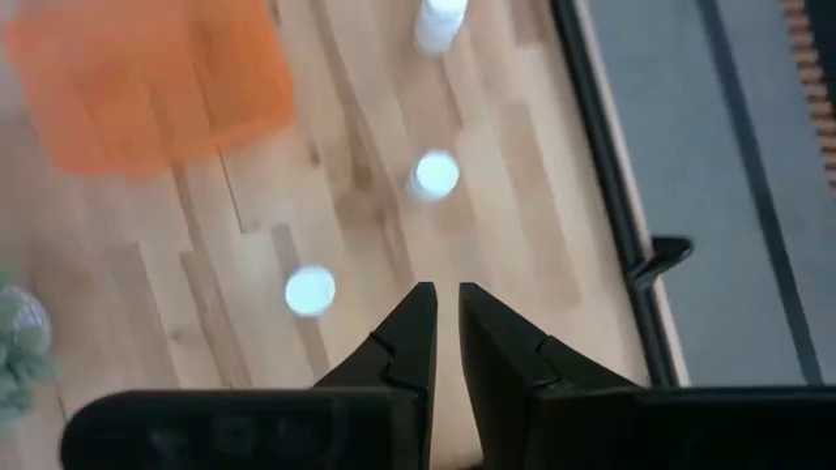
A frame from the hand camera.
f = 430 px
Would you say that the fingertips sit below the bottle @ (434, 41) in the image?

Yep

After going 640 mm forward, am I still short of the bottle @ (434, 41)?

Nope

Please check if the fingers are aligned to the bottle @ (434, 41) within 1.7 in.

Nope

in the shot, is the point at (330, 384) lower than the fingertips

Yep

